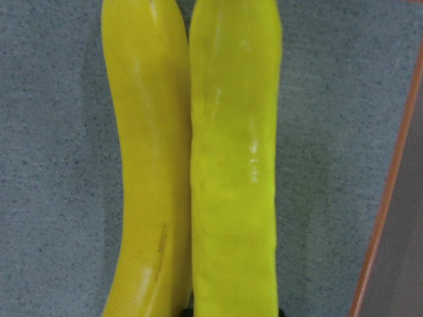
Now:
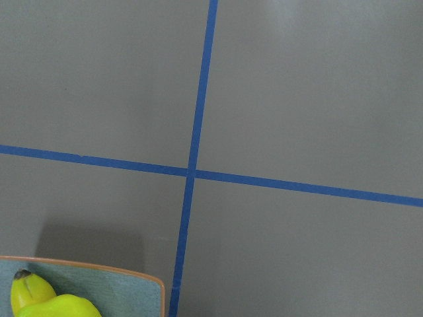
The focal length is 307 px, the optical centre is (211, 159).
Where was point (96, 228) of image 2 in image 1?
out of view
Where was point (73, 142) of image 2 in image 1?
out of view
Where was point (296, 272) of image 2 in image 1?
out of view
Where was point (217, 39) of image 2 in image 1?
out of view
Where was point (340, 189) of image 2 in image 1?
out of view
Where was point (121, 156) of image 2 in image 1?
out of view
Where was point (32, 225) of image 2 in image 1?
out of view
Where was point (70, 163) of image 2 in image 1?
out of view
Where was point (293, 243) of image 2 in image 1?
out of view
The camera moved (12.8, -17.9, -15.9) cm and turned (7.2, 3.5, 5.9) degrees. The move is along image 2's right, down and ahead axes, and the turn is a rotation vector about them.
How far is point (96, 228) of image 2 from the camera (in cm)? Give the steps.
Same point in image 1: out of view, so can't triangulate
Depth: about 36.8 cm
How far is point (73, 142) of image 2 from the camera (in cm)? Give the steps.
Same point in image 1: out of view, so can't triangulate
Depth: about 37.1 cm
